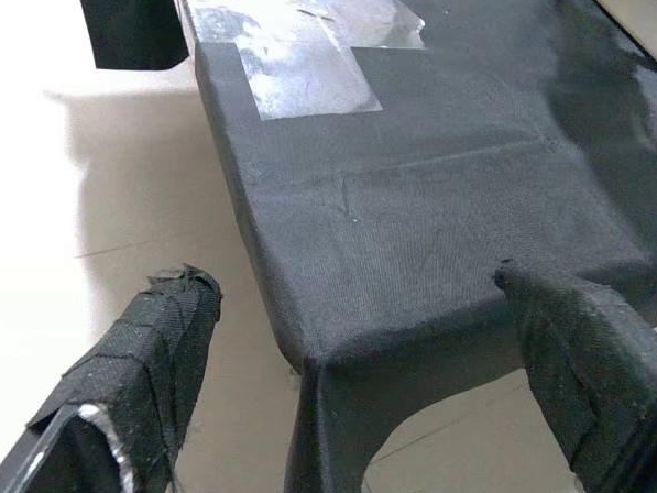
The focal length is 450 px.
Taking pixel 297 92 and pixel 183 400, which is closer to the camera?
pixel 183 400

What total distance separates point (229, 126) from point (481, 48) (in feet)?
0.697

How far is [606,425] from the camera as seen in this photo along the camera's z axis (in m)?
0.067

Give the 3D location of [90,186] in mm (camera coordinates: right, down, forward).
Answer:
(-442, -111, 819)

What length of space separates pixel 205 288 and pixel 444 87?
0.823ft

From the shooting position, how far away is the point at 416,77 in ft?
0.959

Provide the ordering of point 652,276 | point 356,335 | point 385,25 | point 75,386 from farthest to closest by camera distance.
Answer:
point 385,25 > point 652,276 > point 356,335 > point 75,386

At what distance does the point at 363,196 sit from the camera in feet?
0.745

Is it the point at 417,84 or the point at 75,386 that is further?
the point at 417,84

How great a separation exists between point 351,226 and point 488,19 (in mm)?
259

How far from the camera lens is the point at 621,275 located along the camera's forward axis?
9.42 inches

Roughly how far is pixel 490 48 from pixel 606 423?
332 millimetres

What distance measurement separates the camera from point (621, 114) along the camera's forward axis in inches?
12.90

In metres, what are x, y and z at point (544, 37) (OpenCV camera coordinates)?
(0.180, -0.174, 0.366)

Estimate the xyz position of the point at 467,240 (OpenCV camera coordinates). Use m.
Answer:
(0.070, -0.003, 0.226)

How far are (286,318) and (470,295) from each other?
87 mm

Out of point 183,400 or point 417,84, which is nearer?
point 183,400

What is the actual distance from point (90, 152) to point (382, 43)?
0.720 m

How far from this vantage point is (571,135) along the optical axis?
0.298m

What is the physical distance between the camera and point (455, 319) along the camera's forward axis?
0.656ft

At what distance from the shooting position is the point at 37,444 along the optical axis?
0.181ft

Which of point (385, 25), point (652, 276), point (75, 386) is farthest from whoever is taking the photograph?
point (385, 25)

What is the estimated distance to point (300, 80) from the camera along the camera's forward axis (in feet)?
0.865
